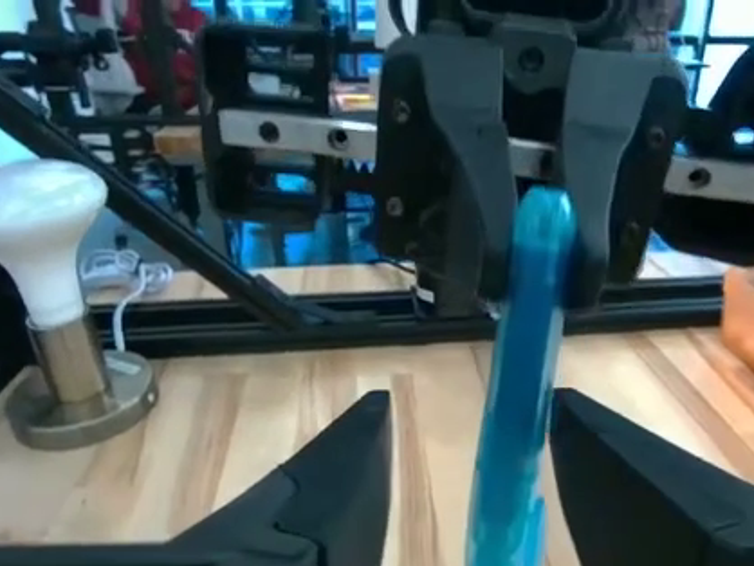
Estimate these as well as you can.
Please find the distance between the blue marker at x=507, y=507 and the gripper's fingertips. about 16 millimeters
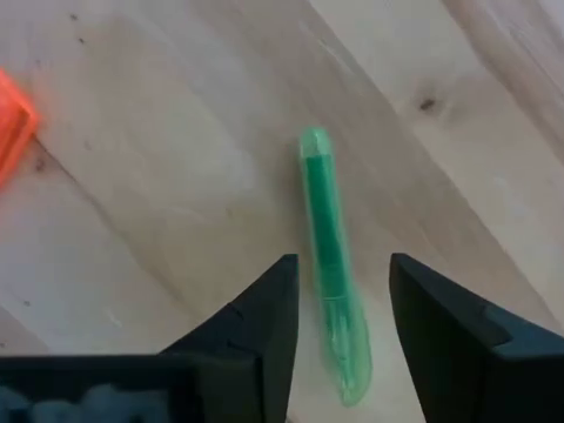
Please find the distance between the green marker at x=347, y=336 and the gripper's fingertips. about 26 millimeters
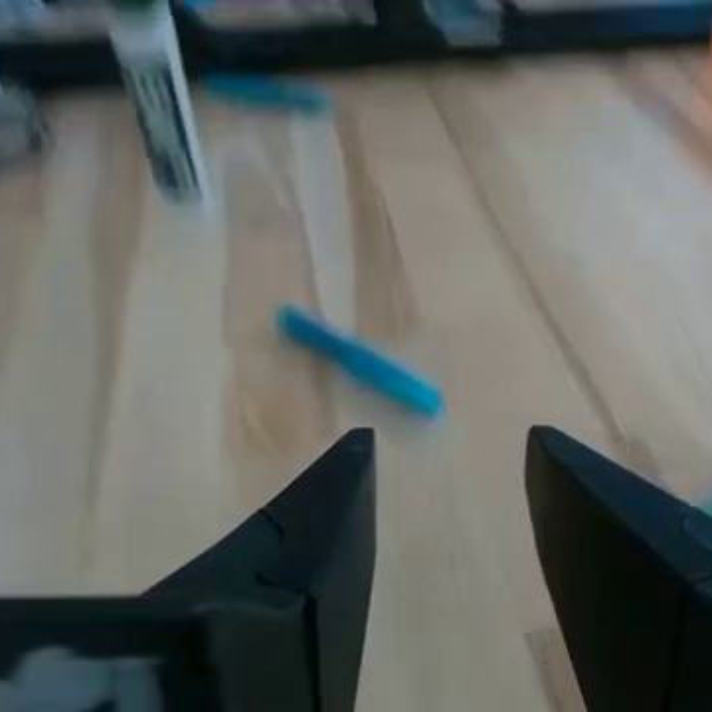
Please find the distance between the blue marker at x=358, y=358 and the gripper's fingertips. about 152 millimeters
